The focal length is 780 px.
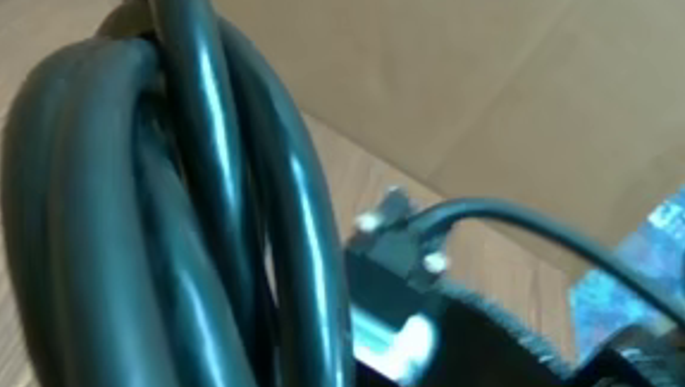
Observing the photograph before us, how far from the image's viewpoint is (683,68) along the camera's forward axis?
72.2 cm

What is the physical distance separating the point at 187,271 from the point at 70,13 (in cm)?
72.0

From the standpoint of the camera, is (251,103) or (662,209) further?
(662,209)

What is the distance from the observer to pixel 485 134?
79.3 centimetres

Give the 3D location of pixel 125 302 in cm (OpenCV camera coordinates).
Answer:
(-1.6, 0.8, 5.6)

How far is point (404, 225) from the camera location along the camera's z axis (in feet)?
0.647

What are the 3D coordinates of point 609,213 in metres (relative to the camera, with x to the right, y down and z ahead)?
(0.278, 0.022, 0.811)

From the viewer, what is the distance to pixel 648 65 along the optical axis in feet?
2.387

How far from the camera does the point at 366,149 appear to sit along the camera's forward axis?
0.825m

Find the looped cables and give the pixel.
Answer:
[194, 290]

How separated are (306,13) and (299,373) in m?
0.714

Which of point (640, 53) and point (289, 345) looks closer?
point (289, 345)

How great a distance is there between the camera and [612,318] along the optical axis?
2.897 ft

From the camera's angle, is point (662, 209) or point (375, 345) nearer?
point (375, 345)

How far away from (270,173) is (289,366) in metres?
0.020

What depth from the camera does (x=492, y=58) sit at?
75.0cm

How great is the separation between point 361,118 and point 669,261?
369 millimetres

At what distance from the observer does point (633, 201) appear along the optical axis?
0.800 meters
